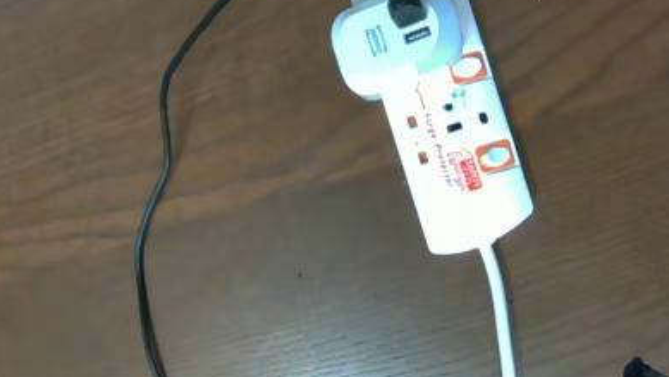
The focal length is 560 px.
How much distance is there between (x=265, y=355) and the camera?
38.0cm

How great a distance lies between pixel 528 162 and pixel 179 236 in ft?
0.784

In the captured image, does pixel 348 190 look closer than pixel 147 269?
Yes

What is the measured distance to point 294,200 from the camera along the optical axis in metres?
0.376

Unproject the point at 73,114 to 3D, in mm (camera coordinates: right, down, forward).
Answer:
(-194, -54, 410)

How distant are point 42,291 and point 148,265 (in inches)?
3.71

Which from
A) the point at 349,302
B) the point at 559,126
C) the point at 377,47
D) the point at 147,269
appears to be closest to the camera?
the point at 377,47

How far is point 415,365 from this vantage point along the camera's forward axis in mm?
359

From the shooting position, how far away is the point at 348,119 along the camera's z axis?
369 mm

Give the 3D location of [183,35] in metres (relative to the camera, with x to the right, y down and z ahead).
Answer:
(-0.106, -0.106, 0.393)

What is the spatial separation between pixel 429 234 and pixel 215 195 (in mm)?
151

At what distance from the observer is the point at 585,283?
340 mm

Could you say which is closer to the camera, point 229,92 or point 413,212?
point 413,212

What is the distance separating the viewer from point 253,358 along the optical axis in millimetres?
381

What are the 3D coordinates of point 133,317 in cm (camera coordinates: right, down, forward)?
(-14.8, 9.5, 39.9)

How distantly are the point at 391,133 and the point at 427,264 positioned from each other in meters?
0.087

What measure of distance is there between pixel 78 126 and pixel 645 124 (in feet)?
1.245

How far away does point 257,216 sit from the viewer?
1.251ft

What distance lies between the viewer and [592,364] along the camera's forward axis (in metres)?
0.338

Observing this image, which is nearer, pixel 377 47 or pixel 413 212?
pixel 377 47

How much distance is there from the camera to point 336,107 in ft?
1.217

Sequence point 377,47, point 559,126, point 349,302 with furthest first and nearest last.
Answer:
point 349,302
point 559,126
point 377,47

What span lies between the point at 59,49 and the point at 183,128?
0.117 meters
